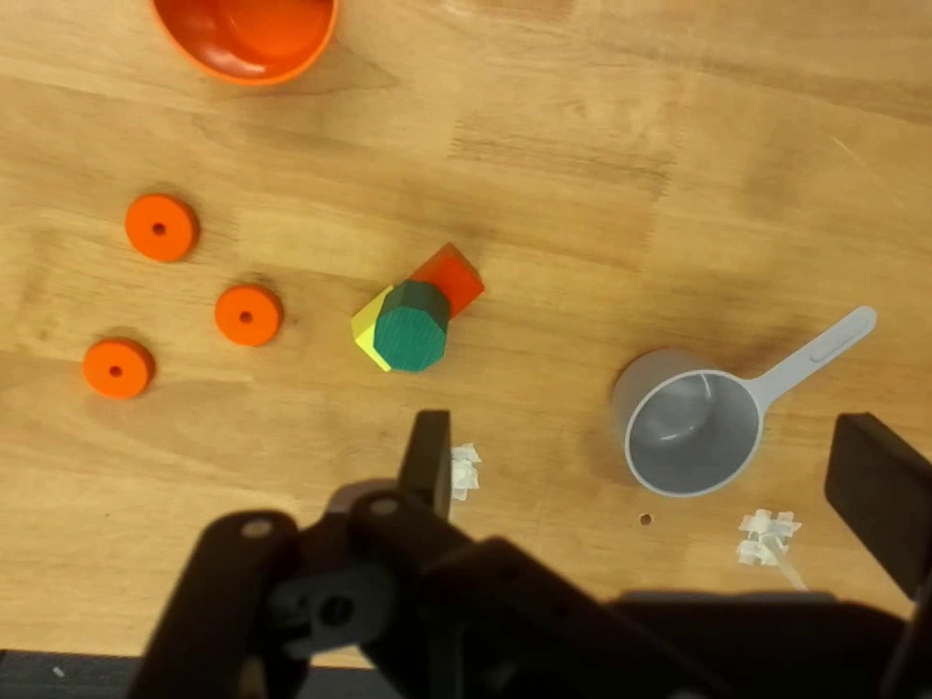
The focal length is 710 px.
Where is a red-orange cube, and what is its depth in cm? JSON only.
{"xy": [449, 273], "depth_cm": 39.8}
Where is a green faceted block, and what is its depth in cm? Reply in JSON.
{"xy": [410, 331], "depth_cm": 36.9}
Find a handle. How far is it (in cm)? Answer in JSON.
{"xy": [828, 346], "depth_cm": 42.6}
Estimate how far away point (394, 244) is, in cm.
42.2
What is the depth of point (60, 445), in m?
0.436
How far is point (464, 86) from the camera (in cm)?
39.6
